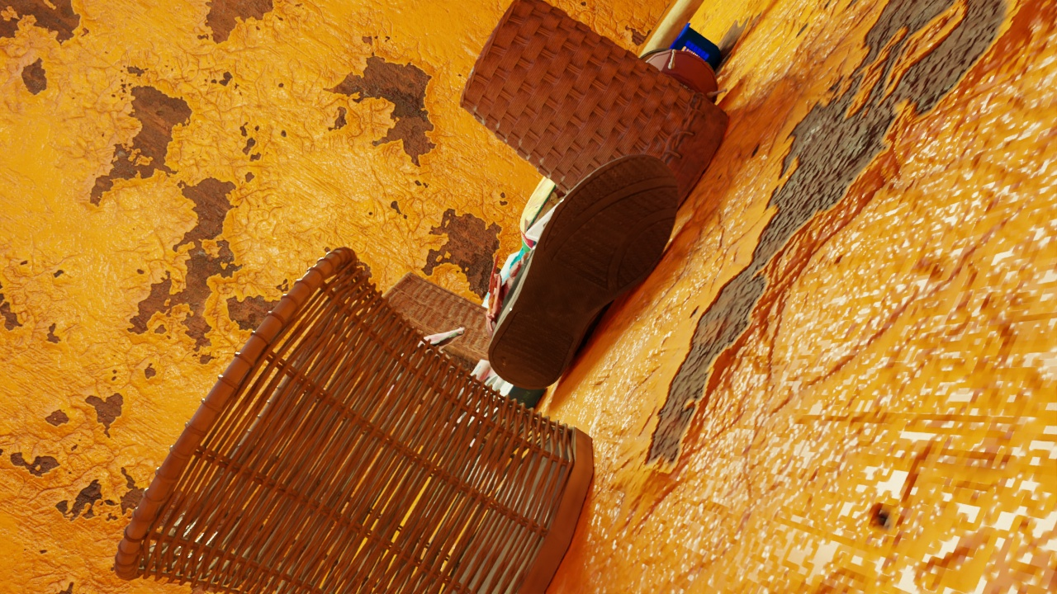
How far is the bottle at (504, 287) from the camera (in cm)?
87.5
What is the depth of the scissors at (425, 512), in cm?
91.2
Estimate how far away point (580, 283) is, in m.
0.614
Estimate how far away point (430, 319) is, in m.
0.967
